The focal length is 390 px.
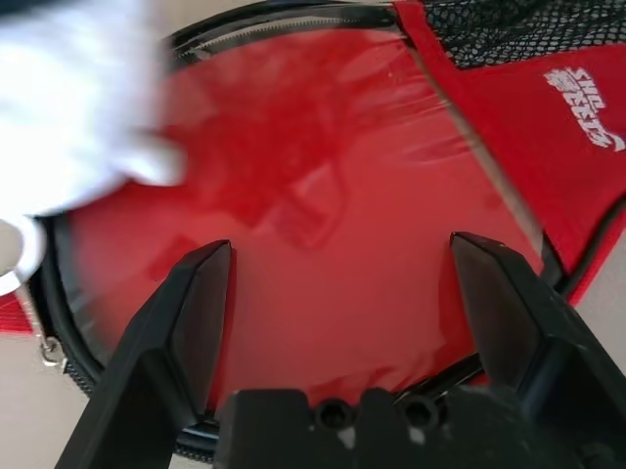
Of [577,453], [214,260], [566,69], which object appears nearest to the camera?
[577,453]

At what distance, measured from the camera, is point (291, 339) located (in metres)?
0.122

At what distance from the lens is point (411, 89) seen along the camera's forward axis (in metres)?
0.160

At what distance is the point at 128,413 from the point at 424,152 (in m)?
0.127

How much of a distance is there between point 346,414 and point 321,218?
0.274 feet

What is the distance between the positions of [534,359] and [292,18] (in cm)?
16.9

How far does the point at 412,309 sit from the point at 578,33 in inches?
5.58

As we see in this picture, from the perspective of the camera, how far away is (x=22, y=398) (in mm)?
119

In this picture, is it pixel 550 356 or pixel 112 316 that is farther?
pixel 112 316

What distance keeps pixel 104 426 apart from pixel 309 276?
0.253 ft

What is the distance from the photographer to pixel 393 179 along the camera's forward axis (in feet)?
0.469

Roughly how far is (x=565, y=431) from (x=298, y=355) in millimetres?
70

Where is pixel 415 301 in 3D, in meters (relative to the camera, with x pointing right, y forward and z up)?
(0.033, 0.127, -0.021)

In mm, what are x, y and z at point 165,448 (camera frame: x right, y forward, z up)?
(-30, 80, -44)

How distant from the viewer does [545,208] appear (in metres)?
0.137

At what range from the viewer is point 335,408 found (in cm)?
6.3

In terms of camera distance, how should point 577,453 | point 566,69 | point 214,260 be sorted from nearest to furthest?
point 577,453 < point 214,260 < point 566,69

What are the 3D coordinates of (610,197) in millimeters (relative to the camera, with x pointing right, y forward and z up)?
(105, 136, 13)

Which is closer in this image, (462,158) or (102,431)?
(102,431)

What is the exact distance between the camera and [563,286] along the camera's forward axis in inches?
5.03

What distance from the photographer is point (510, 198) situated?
0.462 feet

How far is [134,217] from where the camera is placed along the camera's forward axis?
0.138 metres
